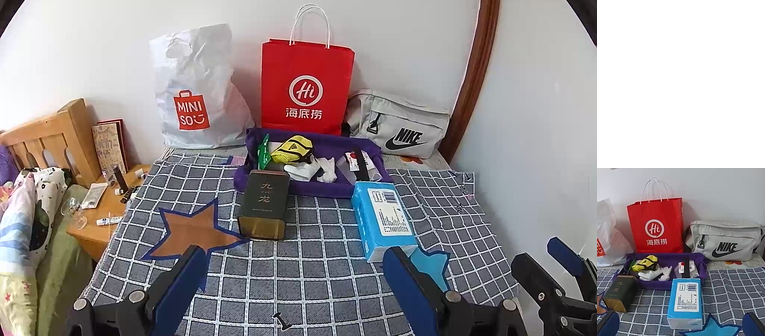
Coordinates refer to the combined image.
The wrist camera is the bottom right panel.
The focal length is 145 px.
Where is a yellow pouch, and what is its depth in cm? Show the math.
Pixel: (646, 262)
Edge pixels: (633, 271), (657, 259)
Size in pixels = √((657 - 633)² + (271 - 259)²) = 27 px
Actual size ≈ 10.8 cm
Distance from the camera = focal length × actual size / size in pixels = 145 × 10.8 / 27 = 58.0 cm
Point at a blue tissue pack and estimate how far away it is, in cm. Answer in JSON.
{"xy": [685, 301], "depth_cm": 38.6}
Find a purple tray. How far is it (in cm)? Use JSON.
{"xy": [650, 285], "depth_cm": 50.5}
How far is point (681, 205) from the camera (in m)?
0.607
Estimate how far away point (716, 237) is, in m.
0.602
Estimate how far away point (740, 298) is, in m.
0.448
